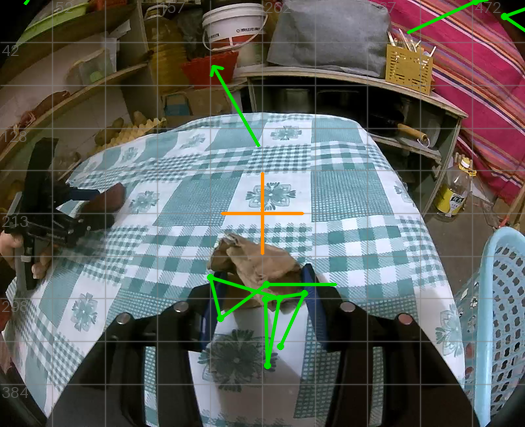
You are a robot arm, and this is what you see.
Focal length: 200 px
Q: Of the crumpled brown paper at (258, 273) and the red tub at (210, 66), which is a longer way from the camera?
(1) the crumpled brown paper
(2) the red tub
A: 2
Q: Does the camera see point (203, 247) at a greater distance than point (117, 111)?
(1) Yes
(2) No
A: 2
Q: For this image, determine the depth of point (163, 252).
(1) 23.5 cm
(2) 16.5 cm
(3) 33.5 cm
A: 2
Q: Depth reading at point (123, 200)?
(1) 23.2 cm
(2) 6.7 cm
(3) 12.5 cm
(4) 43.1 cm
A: 1
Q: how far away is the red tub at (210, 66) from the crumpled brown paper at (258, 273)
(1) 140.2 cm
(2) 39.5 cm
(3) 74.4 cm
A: 3
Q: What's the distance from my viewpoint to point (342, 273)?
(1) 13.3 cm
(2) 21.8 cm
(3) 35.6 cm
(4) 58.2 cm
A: 1
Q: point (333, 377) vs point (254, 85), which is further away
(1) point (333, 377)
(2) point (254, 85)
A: 2
